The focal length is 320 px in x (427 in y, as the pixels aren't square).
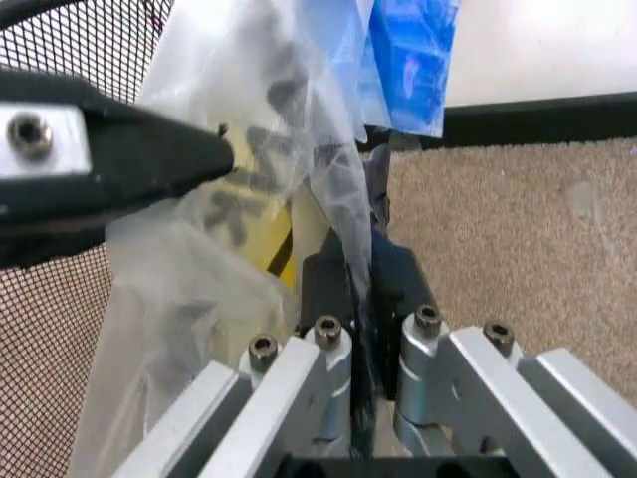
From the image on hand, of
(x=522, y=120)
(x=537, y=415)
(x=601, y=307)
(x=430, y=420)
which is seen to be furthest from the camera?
(x=522, y=120)

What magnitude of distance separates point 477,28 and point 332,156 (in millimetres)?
339

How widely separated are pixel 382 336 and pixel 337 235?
0.110ft

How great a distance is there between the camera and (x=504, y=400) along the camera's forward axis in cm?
6.3

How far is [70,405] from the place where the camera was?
41.9cm

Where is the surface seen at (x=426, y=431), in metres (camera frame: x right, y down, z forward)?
(0.031, 0.041, 0.092)

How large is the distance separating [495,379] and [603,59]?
17.92 inches

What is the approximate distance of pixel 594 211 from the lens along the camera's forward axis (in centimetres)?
37.5

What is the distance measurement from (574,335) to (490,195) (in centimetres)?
15.0

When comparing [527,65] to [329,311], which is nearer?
[329,311]

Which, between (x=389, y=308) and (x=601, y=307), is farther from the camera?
(x=601, y=307)

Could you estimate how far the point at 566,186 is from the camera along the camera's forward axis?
1.297ft

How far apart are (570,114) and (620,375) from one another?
23.9 centimetres

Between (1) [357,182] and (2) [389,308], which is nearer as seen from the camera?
(2) [389,308]

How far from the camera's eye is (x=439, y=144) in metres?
0.453

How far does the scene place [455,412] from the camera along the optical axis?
0.079 metres

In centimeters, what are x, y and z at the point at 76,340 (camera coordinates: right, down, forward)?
(-34.8, 10.5, 45.7)

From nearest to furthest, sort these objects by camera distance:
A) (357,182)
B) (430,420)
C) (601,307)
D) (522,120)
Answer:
(430,420) → (357,182) → (601,307) → (522,120)

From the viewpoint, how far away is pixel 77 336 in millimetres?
460

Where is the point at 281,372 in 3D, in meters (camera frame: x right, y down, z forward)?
(-0.008, 0.022, 0.073)

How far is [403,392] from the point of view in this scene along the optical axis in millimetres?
93

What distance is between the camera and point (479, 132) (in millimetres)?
435

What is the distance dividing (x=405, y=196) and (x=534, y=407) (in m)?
0.390
